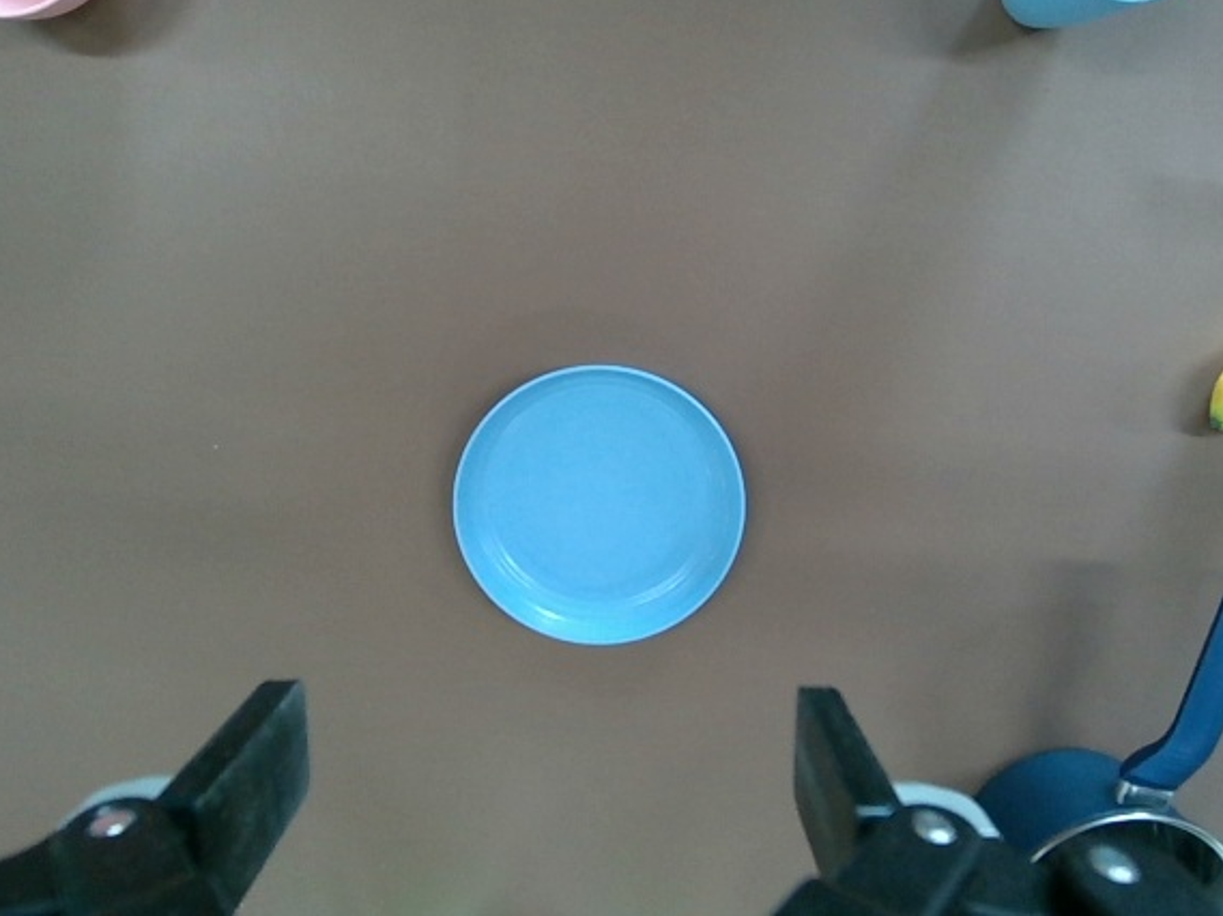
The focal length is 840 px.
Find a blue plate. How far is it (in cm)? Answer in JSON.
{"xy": [600, 497], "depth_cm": 58.5}
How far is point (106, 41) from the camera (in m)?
0.54
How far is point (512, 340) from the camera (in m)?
0.57
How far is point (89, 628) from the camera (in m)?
0.61
